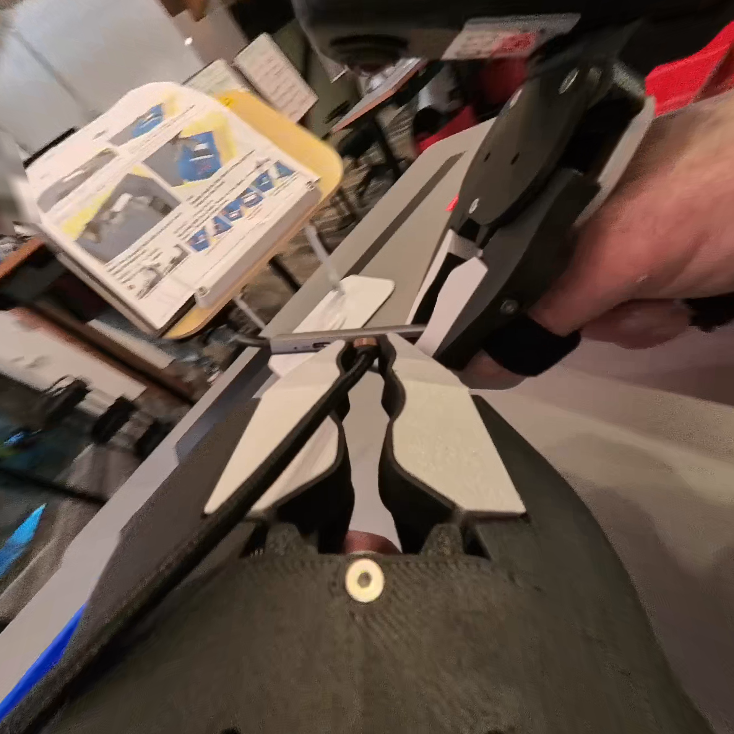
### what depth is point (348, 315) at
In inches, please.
approximately 19.5 inches

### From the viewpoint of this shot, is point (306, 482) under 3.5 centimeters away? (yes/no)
no

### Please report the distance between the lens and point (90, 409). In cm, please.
approximately 328.3 centimeters

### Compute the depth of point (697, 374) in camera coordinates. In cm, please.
approximately 19.7 centimeters

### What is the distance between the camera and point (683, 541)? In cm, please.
approximately 15.8 centimeters

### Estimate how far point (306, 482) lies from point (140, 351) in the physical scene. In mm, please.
approximately 4288 millimeters

